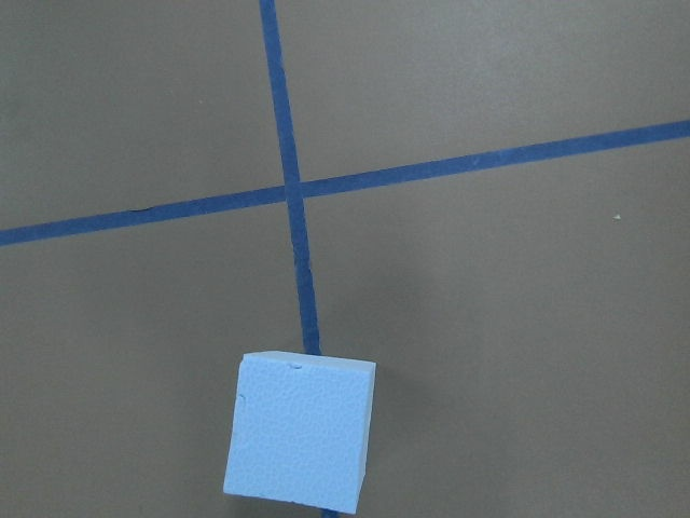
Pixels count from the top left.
Checking: how far is the spot at pixel (x=423, y=325) from my camera right now in centimetres? Just the number.
28.0
Checking: how far is the spot at pixel (x=406, y=437) from my camera right now in centimetres? Just the number.
27.2
Checking: how far is the spot at pixel (x=450, y=478) from my camera right now in centimetres? Just the number.
26.6
